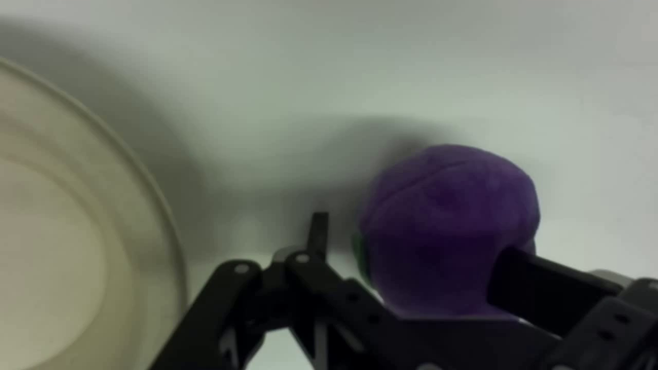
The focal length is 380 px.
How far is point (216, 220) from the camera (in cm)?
15.6
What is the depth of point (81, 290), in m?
0.148
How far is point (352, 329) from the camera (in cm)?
8.4
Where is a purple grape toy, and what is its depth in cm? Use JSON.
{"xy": [453, 204], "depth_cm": 12.9}
